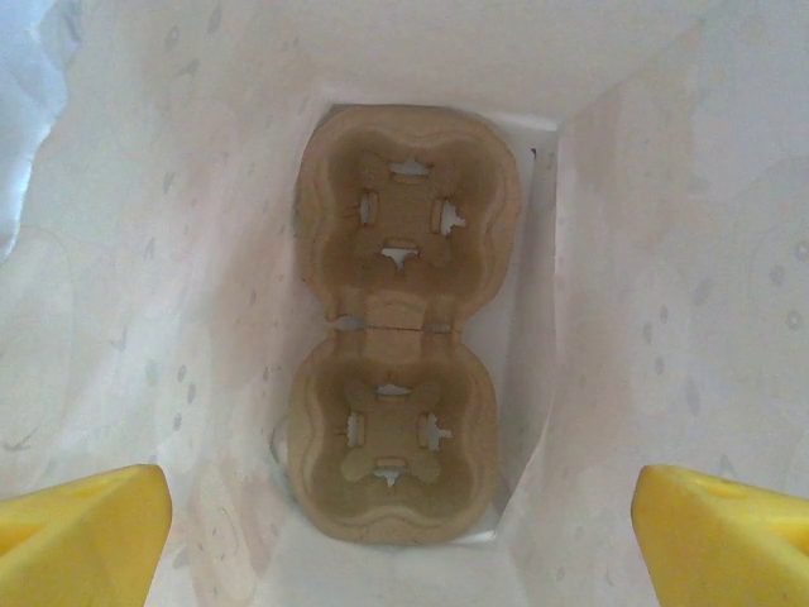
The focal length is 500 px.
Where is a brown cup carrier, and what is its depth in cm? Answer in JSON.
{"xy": [408, 190], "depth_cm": 28.1}
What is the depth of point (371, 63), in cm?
18.7
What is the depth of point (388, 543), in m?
0.243
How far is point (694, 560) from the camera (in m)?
0.075
